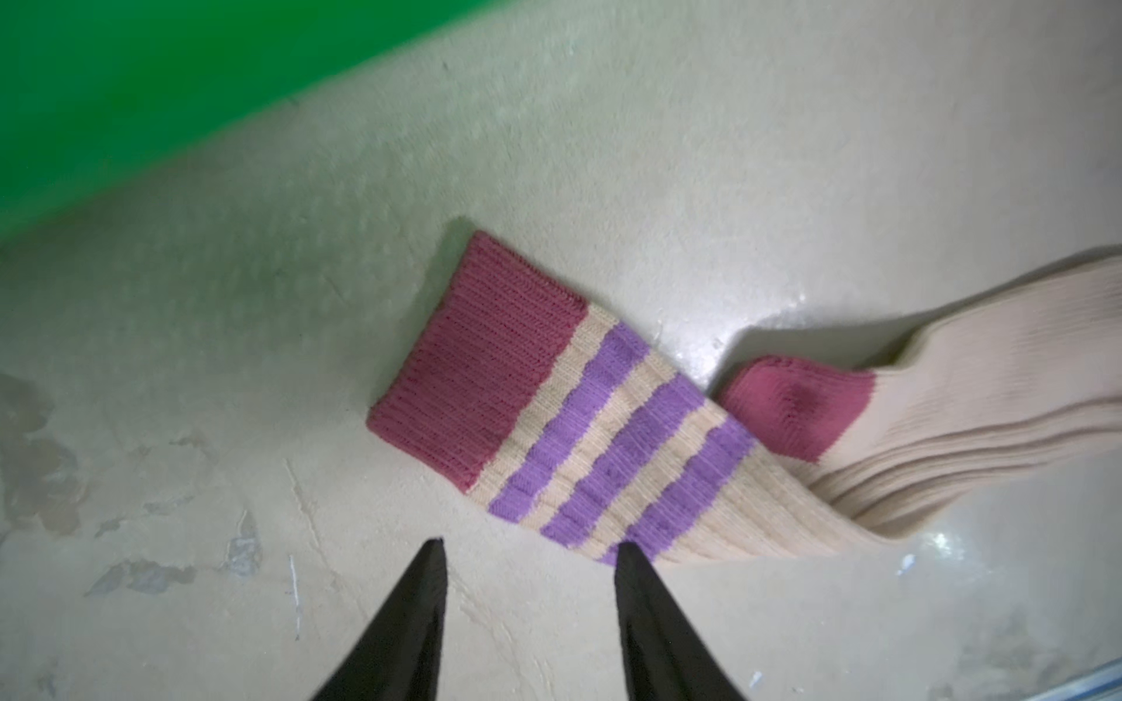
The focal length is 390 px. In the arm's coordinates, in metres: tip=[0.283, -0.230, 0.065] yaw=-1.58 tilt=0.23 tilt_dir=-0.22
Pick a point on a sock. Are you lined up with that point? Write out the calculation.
Sock: pixel (532, 400)
Where the gripper would land: (537, 463)
Gap right in the picture ≈ -0.002 m
Gap up in the picture ≈ 0.022 m
Picture right, in the arm's axes = (cos(yaw), sin(yaw)) = (cos(-1.58), sin(-1.58)) = (-0.009, -1.000)
Picture up, in the arm's axes = (-sin(yaw), cos(yaw)) = (1.000, -0.009)
Move = gap right × picture right + gap up × picture up = -0.002 × (-0.009, -1.000) + 0.022 × (1.000, -0.009) = (0.022, 0.002) m
Target = tip + move = (0.283, -0.230) + (0.022, 0.002) = (0.305, -0.228) m
Distance to move = √(0.022² + 0.002²) = 0.022 m
Lined up (within 0.02 m)? 0.022 ≥ 0.02, so no
